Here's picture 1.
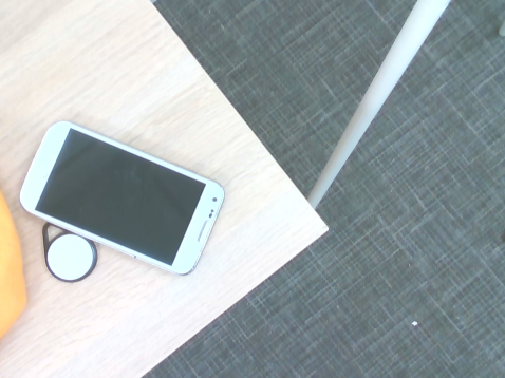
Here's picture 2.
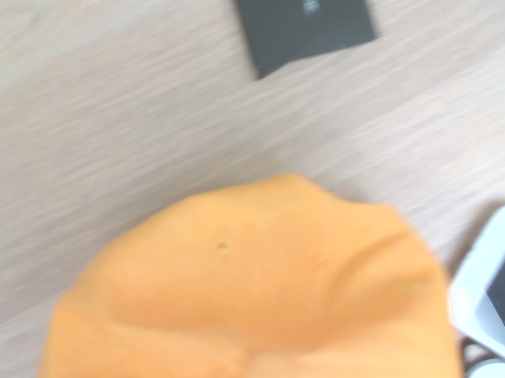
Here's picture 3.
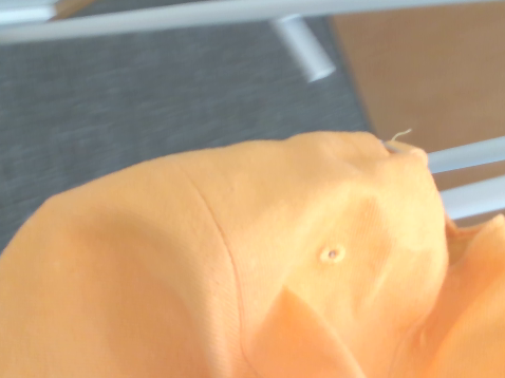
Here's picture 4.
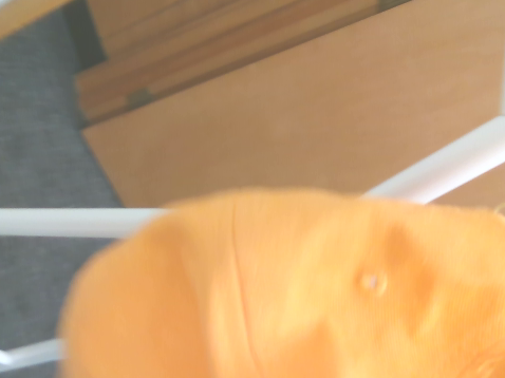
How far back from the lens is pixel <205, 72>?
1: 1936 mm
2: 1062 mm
1: 1936 mm
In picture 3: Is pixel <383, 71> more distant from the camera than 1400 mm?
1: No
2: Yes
2: Yes
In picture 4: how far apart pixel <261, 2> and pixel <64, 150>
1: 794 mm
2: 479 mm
1: 794 mm
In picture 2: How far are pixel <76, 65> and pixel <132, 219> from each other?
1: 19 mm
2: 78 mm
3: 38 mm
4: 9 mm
2: 78 mm
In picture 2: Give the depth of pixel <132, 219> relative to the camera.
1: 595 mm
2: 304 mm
2: 304 mm
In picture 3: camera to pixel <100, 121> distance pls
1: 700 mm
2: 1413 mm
2: 1413 mm
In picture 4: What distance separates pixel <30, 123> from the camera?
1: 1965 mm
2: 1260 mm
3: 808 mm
1: 1965 mm
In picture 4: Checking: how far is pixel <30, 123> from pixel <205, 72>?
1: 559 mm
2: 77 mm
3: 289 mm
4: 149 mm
1: 559 mm
